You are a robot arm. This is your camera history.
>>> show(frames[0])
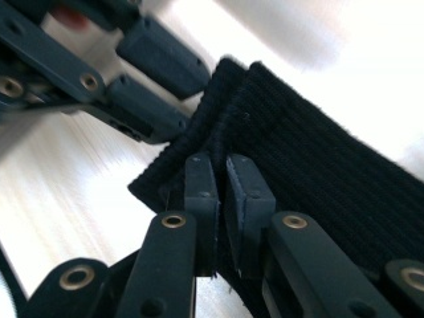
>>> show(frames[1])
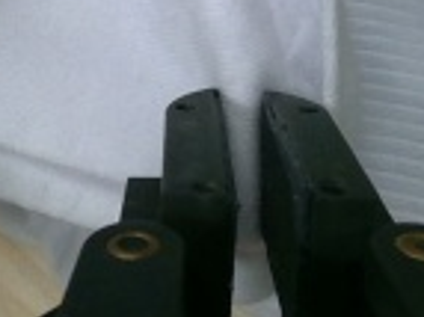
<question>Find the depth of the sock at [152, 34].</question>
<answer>Around 4.1 inches.</answer>
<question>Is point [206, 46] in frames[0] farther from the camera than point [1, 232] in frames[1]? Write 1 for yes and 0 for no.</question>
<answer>0</answer>
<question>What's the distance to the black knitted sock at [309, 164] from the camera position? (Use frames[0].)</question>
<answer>Around 4.1 inches.</answer>
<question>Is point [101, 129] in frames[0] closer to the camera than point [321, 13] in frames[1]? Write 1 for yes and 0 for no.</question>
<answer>0</answer>
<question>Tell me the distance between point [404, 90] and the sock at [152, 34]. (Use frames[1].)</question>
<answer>Around 2.9 inches.</answer>
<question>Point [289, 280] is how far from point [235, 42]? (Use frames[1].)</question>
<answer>Around 1.5 inches.</answer>
